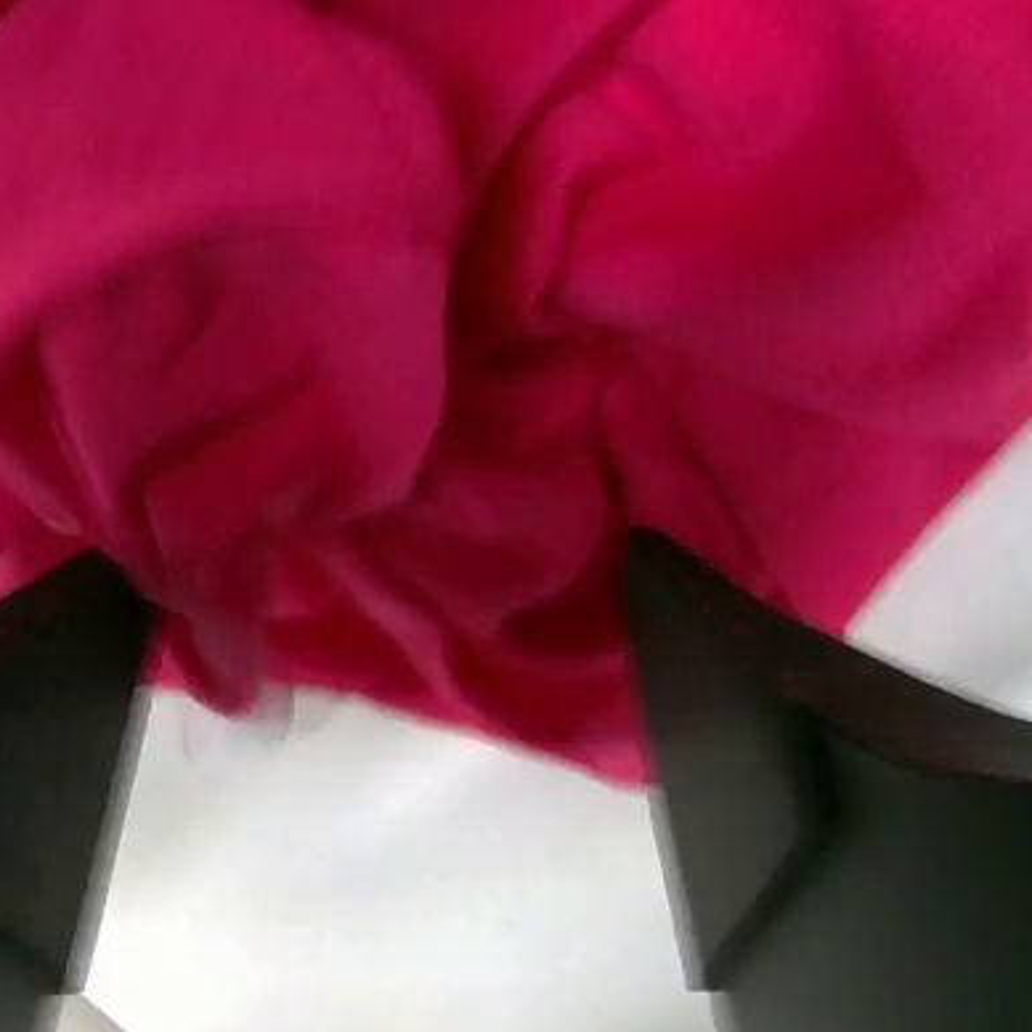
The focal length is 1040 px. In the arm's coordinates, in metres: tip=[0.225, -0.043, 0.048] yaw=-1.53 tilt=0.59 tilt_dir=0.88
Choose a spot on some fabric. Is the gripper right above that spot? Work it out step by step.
Fabric: pixel (330, 202)
Where the gripper would land: (383, 549)
Offset right in the image ≈ 0.005 m (measured in the arm's xy plane; from this camera angle, the point appears left of the landing spot)
Offset up in the image ≈ 0.056 m
Image right, in the arm's axes = (cos(yaw), sin(yaw)) = (cos(-1.53), sin(-1.53)) = (0.041, -0.999)
Image up, in the arm's axes = (-sin(yaw), cos(yaw)) = (0.999, 0.041)
Move = offset right × image right + offset up × image up = 0.005 × (0.041, -0.999) + 0.056 × (0.999, 0.041) = (0.056, -0.003) m
Goal = tip + move = (0.225, -0.043) + (0.056, -0.003) = (0.281, -0.046) m
Distance to move = √(0.056² + (-0.003)²) = 0.056 m
Lined up (within 0.02 m)? 0.056 ≥ 0.02, so no
